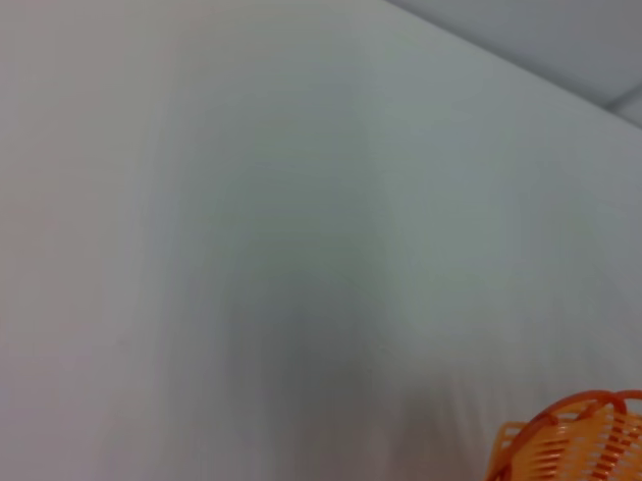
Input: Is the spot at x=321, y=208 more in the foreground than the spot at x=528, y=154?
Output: Yes.
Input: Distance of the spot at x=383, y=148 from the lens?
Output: 12.8 inches.
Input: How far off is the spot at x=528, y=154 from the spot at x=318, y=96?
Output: 6.6 inches.
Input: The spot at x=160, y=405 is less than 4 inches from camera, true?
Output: No.
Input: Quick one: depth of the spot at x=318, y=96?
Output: 12.3 inches.
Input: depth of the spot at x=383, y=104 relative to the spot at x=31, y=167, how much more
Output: 5.0 inches.
